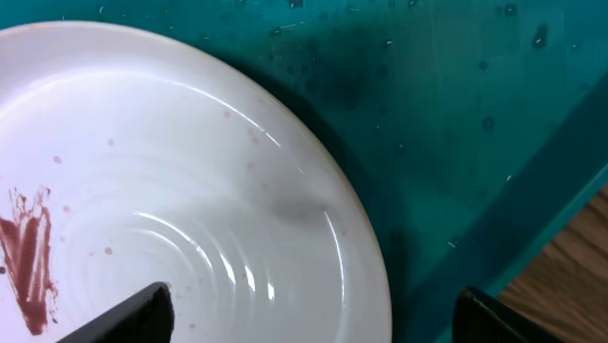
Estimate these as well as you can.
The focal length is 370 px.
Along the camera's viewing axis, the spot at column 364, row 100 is 0.119 m out.
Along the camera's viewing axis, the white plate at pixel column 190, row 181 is 0.123 m out.
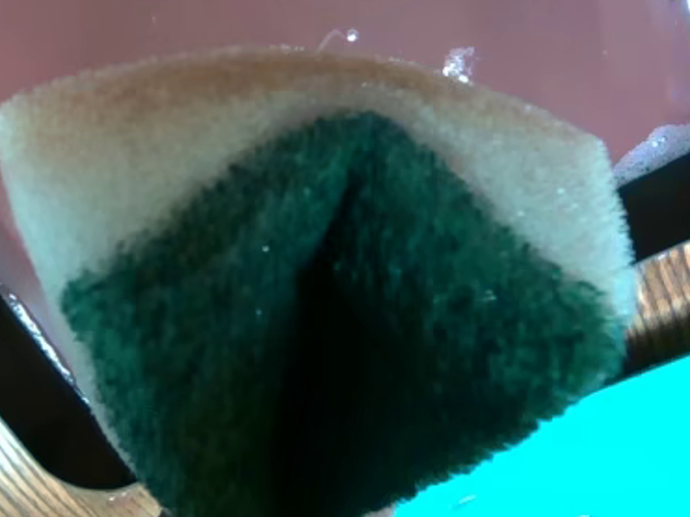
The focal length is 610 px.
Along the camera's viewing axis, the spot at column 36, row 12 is 0.176 m out.
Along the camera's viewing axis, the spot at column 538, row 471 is 0.276 m out.
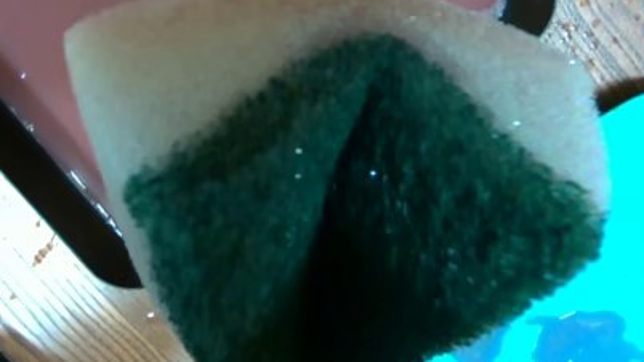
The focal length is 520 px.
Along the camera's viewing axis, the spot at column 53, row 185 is 0.272 m out.
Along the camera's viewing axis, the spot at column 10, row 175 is 0.245 m out.
